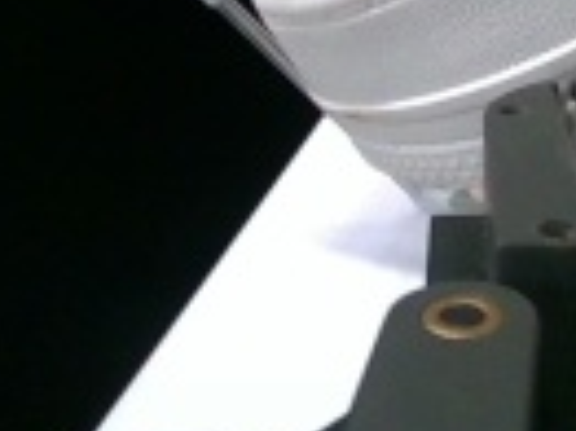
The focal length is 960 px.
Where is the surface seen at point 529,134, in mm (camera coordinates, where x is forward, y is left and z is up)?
(98, -25, 8)

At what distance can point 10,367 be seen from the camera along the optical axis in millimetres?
1320

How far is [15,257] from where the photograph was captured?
1.296m

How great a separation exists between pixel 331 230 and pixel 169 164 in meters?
0.792

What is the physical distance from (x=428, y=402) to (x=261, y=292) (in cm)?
54.6

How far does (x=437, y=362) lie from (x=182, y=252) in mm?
1334

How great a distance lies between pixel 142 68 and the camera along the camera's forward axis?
1.314 m

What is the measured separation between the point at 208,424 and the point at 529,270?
0.501m

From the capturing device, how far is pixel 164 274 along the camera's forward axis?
1.388m

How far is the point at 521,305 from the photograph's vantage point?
7.1cm

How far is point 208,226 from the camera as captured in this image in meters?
1.402

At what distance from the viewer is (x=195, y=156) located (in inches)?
54.01

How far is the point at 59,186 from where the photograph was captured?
130.1cm

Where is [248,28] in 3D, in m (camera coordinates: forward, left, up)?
(0.471, 0.018, 0.091)

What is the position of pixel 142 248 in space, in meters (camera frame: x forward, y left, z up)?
(1.366, 0.187, -0.040)

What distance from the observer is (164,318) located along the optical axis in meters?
1.400
